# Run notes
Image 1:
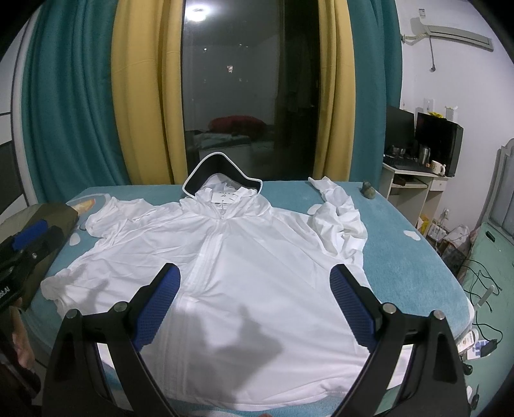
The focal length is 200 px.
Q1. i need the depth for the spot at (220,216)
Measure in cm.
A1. 46.6cm

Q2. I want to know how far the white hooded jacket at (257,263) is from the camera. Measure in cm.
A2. 33.0cm

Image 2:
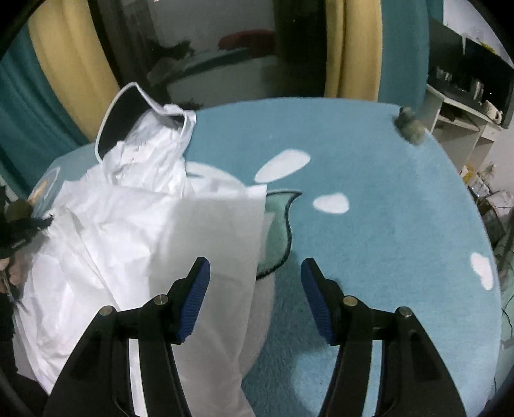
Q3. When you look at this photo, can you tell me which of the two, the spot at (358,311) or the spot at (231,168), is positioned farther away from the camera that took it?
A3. the spot at (231,168)

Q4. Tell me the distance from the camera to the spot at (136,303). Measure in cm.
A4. 13.7cm

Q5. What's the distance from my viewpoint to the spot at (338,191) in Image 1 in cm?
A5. 55.2cm

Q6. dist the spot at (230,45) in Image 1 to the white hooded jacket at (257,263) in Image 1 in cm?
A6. 115.8cm

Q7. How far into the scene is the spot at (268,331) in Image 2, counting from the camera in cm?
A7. 12.0cm

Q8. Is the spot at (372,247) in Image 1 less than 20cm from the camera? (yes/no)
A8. no

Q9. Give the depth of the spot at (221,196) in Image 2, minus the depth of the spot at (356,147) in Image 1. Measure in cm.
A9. -72.1cm

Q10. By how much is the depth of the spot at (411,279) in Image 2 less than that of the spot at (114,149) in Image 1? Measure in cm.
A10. 50.9cm

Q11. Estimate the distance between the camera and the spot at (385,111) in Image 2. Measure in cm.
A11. 25.5cm

